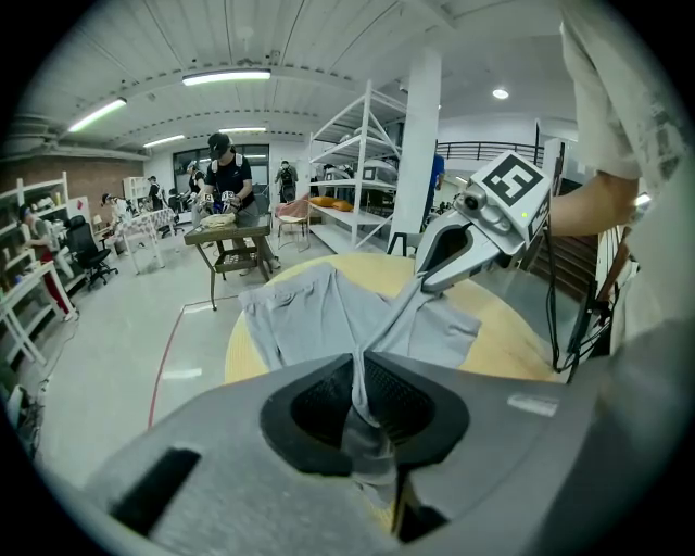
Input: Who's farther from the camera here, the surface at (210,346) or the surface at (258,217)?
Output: surface at (258,217)
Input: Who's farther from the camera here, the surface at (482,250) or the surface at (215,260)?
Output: surface at (215,260)
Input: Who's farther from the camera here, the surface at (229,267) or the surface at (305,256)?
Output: surface at (305,256)
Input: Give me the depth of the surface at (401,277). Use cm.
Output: 42.0
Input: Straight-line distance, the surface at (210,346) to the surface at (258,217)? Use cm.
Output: 110.4
